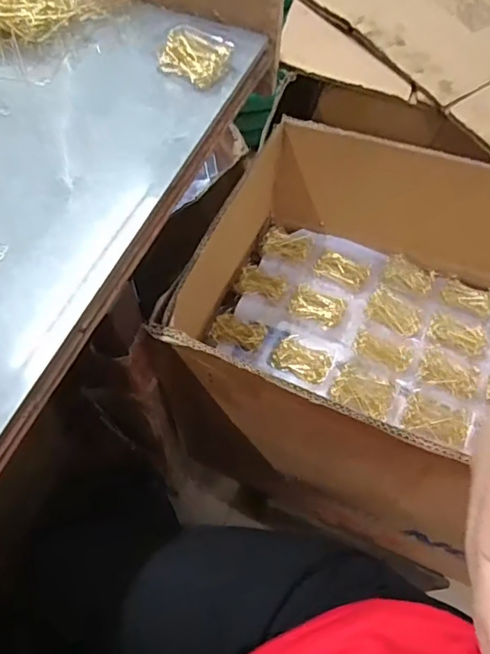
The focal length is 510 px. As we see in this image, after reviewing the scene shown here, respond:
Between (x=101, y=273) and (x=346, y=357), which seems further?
(x=346, y=357)

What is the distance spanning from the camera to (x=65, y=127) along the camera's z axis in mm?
530

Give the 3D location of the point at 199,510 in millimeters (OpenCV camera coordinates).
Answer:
(-99, 403, 1080)

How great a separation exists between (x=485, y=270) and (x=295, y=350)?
11.45 inches

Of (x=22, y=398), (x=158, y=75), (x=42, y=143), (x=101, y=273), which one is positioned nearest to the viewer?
(x=22, y=398)

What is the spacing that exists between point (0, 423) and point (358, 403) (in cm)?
40.1

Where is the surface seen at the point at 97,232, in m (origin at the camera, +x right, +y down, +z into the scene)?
(-0.132, -0.083, 0.463)

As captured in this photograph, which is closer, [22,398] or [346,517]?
[22,398]

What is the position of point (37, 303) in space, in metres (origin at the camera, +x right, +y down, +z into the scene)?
(-0.174, -0.019, 0.425)

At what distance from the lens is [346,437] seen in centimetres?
47.8

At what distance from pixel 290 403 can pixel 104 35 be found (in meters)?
0.48

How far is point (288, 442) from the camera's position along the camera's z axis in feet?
1.83

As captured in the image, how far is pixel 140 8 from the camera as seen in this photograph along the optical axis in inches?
25.65

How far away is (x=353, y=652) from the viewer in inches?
13.59

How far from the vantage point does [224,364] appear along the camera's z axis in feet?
1.58

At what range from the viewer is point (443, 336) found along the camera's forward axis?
675 millimetres

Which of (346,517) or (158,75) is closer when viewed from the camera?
(158,75)

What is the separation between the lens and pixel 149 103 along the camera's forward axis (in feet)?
1.81

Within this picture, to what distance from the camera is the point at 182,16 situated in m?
0.64

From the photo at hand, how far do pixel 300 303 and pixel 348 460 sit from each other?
24.4cm

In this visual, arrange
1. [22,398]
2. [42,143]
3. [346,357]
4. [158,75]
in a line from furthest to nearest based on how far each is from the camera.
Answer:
[346,357]
[158,75]
[42,143]
[22,398]

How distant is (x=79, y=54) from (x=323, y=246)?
15.14 inches

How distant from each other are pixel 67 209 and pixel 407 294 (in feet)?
1.49
